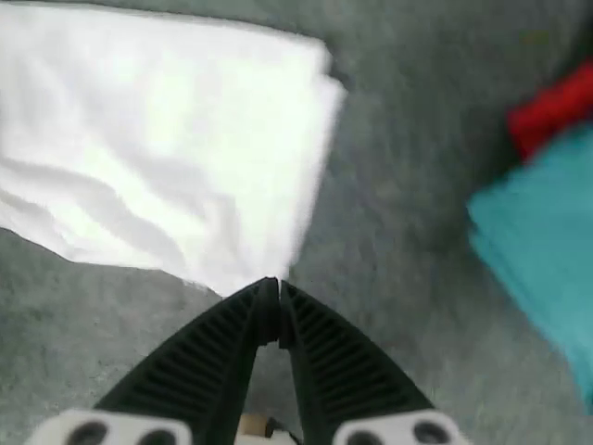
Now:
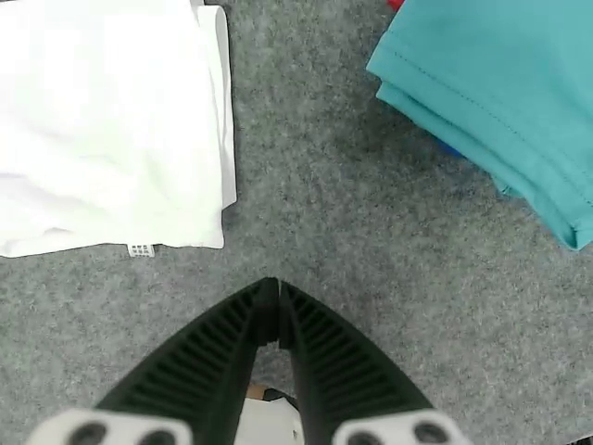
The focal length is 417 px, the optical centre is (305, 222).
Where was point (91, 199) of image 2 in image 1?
[160, 226]
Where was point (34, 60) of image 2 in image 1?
[132, 76]
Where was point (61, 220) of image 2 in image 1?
[127, 238]
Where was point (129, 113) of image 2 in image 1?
[216, 155]
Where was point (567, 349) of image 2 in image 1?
out of view
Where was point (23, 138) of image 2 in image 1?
[105, 152]
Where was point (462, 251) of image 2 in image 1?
[486, 354]
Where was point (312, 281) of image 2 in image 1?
hidden
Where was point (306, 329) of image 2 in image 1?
on the gripper
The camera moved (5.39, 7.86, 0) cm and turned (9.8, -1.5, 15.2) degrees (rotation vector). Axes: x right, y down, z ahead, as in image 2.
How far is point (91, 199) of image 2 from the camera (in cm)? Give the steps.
Match in image 1: (160, 226)
Lens distortion: small
Without the rotation = (160, 226) rotated by (-9.8, 1.5, -15.2) degrees = (184, 334)
Parallax in y = 334 - 199 = 135 px
Pixels from centre = 334 - 222 = 112 px
Depth = (focal length × move down - pixels from centre × move ahead) / parallax = (417 × 7.86 - 112 × 0) / 135 = (3277.62 - 0) / 135 = 3277.62 / 135 = 24.3 cm
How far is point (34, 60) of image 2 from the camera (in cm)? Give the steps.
Match in image 1: (132, 76)
Lens distortion: small
Without the rotation = (132, 76) rotated by (-9.8, 1.5, -15.2) degrees = (129, 199)
Parallax in y = 199 - 60 = 139 px
Pixels from centre = 199 - 222 = -23 px
Depth = (focal length × move down - pixels from centre × move ahead) / parallax = (417 × 7.86 - (-23) × 0) / 139 = (3277.62 - 0) / 139 = 3277.62 / 139 = 23.6 cm
